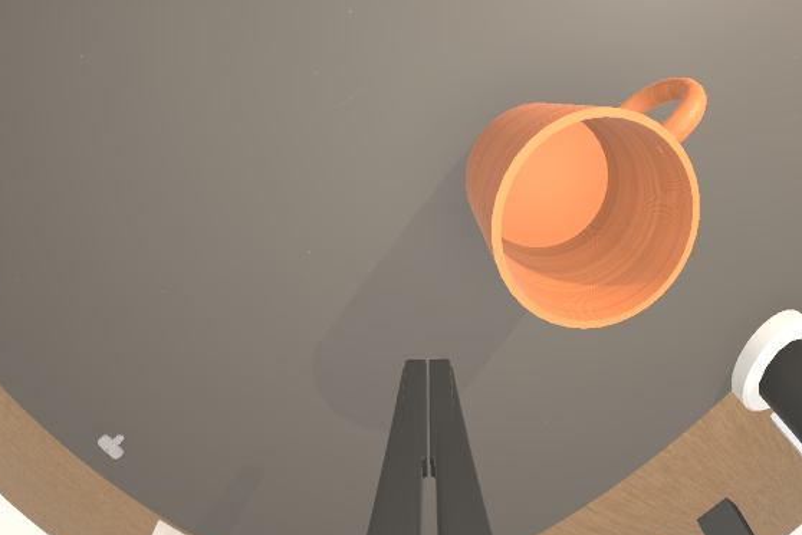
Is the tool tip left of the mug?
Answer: yes
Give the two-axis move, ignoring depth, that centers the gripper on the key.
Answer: left: 298 millimetres and down: 186 millimetres
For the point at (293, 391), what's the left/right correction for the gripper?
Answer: left: 89 millimetres
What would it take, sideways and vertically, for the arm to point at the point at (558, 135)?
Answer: right: 64 millimetres and up: 48 millimetres
